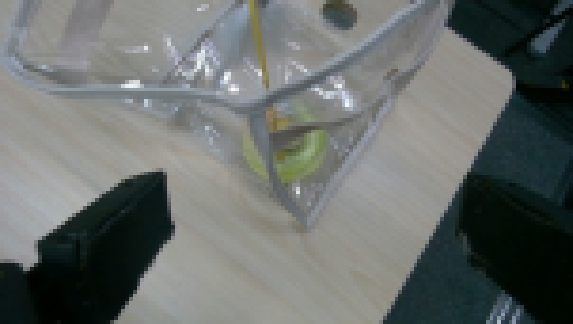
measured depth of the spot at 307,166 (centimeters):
32
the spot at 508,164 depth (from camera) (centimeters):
104
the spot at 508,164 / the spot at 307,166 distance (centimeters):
105
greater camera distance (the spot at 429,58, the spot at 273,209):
spot at 429,58
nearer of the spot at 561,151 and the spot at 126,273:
spot at 126,273
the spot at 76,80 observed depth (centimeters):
26
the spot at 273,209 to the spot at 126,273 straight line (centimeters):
26
